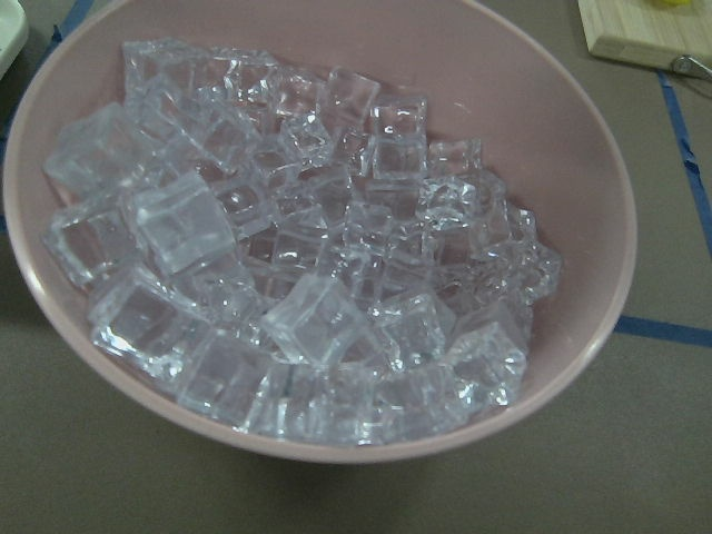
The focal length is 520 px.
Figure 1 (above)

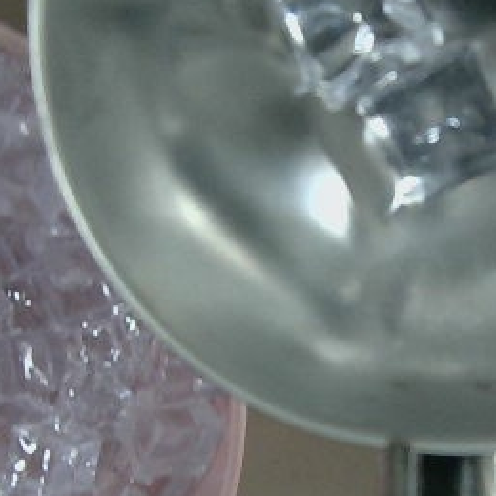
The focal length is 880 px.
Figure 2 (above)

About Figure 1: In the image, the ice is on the left.
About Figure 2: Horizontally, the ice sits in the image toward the right.
